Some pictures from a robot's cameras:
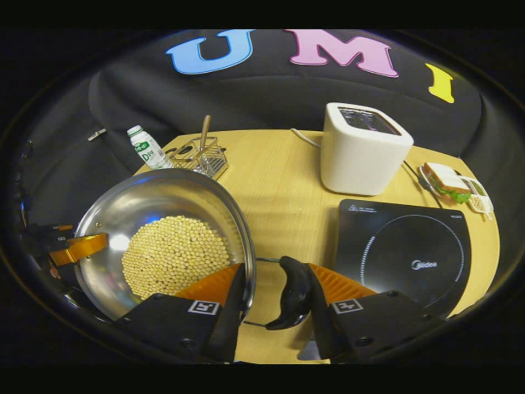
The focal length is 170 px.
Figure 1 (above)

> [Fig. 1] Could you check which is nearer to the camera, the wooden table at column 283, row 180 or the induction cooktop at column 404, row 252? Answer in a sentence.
It's the induction cooktop.
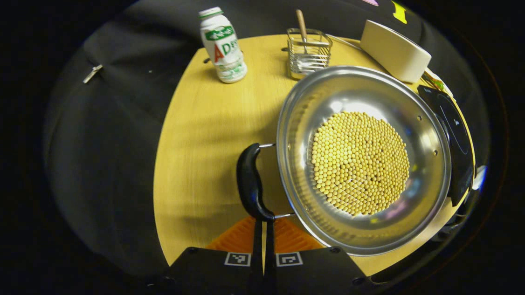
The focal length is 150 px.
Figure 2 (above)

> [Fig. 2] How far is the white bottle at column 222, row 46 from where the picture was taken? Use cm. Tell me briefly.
Approximately 18.9 cm.
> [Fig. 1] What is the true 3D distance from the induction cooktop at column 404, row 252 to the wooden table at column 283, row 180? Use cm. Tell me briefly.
Around 26.9 cm.
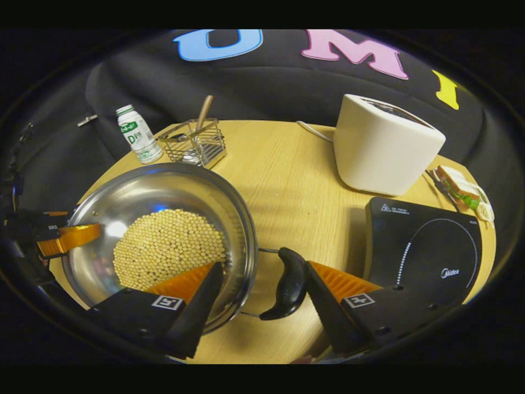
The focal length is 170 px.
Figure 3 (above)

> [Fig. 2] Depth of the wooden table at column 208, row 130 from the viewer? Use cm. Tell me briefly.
Roughly 23.5 cm from the viewpoint.
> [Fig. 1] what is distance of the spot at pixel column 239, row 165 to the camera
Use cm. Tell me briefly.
Looks like 39.9 cm.
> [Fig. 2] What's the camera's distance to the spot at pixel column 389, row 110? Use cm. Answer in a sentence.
The spot at pixel column 389, row 110 sits about 17.9 cm away.
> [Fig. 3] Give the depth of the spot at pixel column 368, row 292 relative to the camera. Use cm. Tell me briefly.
Estimated at 6.4 cm.
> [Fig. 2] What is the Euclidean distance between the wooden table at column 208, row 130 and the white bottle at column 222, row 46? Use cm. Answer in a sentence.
It comes to 16.5 cm.
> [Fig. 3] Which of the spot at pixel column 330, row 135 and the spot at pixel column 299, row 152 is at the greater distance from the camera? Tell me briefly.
Farther: the spot at pixel column 330, row 135
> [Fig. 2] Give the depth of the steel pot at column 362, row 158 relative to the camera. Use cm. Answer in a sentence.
It's 17.5 cm away.
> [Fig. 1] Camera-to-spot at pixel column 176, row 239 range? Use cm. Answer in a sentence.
The camera is 19.2 cm from the spot at pixel column 176, row 239.
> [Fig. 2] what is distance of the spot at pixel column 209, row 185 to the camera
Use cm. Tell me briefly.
19.6 cm, roughly.
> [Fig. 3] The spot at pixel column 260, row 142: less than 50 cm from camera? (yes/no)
yes
